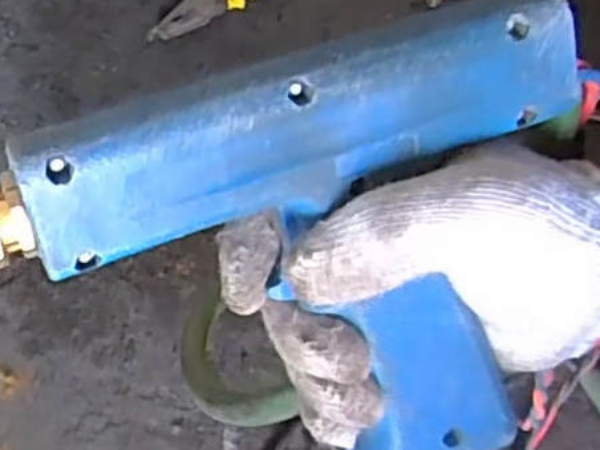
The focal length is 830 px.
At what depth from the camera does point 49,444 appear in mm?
578

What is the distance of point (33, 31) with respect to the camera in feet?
2.353

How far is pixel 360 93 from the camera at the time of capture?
9.32 inches

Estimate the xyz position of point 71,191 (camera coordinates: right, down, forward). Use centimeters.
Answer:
(-6.0, -0.9, 21.4)

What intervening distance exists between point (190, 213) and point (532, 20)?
0.380ft

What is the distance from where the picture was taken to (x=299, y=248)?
9.47 inches

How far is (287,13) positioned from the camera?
758 millimetres

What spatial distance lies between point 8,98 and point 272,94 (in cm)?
53.1

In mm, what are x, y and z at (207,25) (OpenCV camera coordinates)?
(-83, -180, 736)

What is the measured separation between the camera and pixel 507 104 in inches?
10.11

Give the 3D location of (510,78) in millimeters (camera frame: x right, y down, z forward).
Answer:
(62, -44, 252)

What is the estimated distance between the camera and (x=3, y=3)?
2.397 feet

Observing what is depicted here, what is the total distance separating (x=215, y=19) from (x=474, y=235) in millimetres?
547

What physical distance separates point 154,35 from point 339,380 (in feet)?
1.736

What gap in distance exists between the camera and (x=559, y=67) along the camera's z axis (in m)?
0.257

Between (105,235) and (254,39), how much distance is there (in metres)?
0.558

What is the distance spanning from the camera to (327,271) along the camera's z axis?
0.238 metres

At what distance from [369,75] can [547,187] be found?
0.066 m
